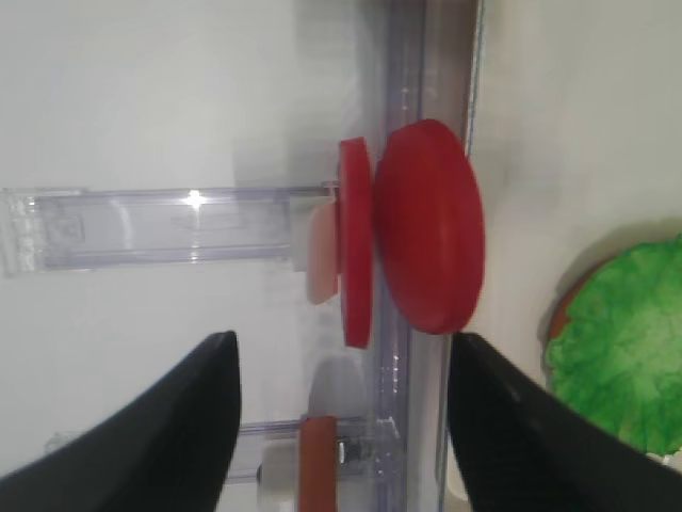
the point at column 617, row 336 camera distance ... 10.0 in.
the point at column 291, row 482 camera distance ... 9.6 in.
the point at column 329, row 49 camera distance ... 8.8 in.
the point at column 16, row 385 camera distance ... 10.1 in.
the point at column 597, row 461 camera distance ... 2.7 in.
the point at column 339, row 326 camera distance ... 10.4 in.
